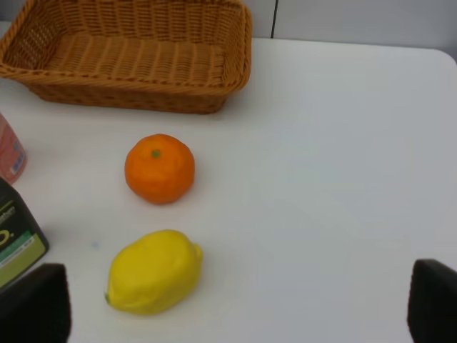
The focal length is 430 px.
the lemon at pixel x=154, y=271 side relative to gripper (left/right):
left
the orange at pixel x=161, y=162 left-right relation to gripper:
left
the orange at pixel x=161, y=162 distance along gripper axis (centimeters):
30.7
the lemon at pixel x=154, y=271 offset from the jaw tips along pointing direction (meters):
0.200
